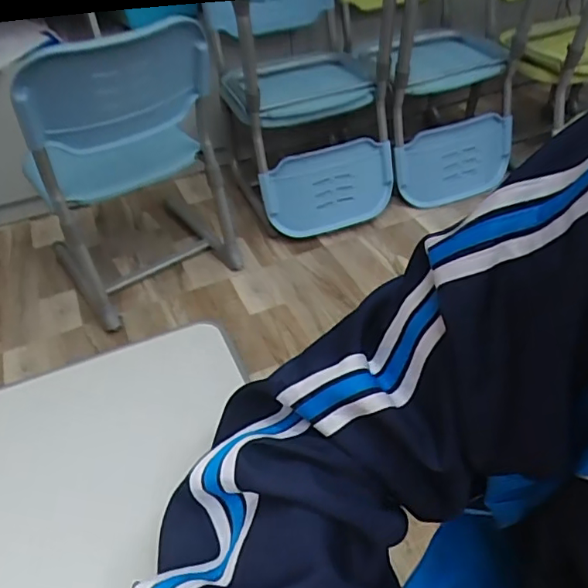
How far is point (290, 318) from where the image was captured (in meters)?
1.404

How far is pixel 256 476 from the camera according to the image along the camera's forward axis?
28.1 centimetres

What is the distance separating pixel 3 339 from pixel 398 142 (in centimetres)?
119.9

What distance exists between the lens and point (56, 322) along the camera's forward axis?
1.372m

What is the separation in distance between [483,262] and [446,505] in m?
0.142

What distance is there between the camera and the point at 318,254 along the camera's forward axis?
62.41 inches

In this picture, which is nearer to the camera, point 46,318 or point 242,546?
point 242,546

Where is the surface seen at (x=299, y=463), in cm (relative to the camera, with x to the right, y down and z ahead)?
(0.3, 9.1, 28.9)

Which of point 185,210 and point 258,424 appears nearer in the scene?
point 258,424

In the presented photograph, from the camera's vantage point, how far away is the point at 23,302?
1.457 m

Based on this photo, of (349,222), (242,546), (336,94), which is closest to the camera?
(242,546)

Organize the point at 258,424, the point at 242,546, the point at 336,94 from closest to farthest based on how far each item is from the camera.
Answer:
the point at 242,546
the point at 258,424
the point at 336,94

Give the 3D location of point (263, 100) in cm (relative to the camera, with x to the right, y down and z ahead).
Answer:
(-8.4, -53.1, 147.6)

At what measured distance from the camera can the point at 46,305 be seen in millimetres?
1455

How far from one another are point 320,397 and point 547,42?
5.531 ft

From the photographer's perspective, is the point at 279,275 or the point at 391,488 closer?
the point at 391,488

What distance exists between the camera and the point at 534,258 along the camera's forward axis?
25.3cm

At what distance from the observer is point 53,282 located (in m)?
1.516

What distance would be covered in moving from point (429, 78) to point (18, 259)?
1289 millimetres

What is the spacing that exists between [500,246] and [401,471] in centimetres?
13.0

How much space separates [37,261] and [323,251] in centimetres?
83.1

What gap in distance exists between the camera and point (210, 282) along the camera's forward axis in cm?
152.1

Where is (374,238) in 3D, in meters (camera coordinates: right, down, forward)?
(0.243, -0.166, 1.624)
